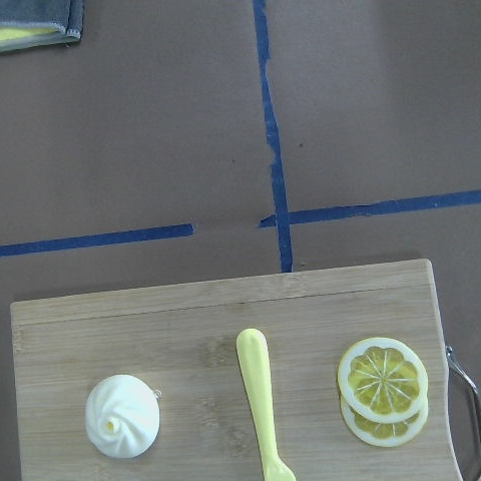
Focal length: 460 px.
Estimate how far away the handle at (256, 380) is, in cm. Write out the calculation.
Real span ≈ 9.6 cm
Endpoints: (249, 328), (268, 460)
Apparent span = √((268 - 249)² + (460 - 328)²) = 133 px
Distance from the camera = focal length · real span / apparent span = 460 · 9.6 / 133 = 33.2 cm
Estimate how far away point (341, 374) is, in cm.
33.1
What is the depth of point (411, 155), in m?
0.356
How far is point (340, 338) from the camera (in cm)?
34.0
